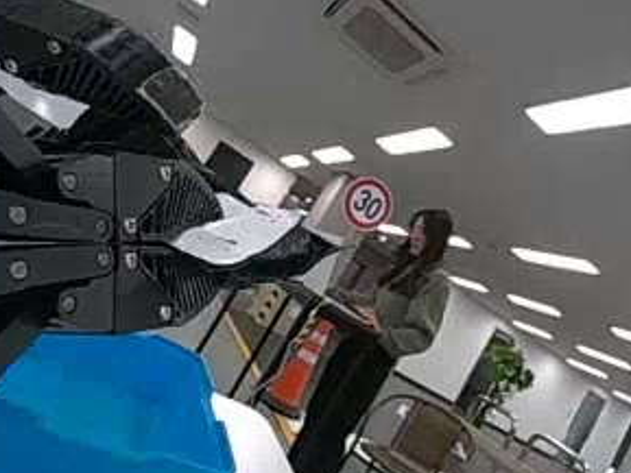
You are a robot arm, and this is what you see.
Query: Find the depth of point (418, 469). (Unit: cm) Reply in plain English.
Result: Measured from the camera, point (418, 469) is 237.9 cm away.
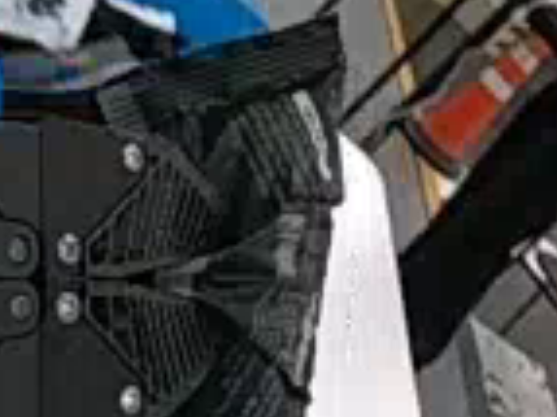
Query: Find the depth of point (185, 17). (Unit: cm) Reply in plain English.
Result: Measured from the camera, point (185, 17) is 69.2 cm away.
